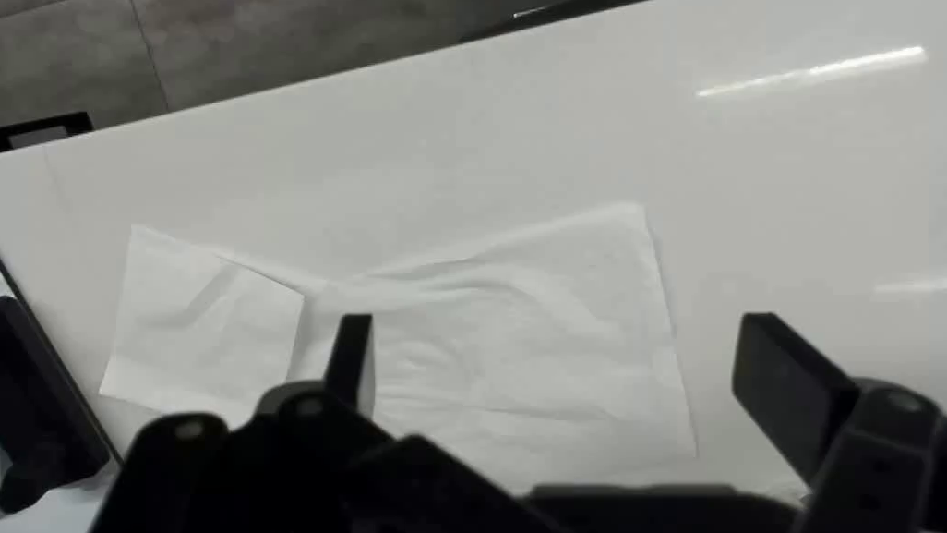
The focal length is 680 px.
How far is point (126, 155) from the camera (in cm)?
41.5
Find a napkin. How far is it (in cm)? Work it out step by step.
Position in the image: (206, 324)
Opposite edges: (117, 314), (292, 355)
Size in the image = √((292 − 117)² + (355 − 314)²) = 180 px
True size ≈ 12.0 cm
Depth = focal length × true size ÷ size in the image = 680 × 12.0 ÷ 180 = 45.3 cm
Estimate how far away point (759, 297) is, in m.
0.396
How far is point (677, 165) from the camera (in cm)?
37.9
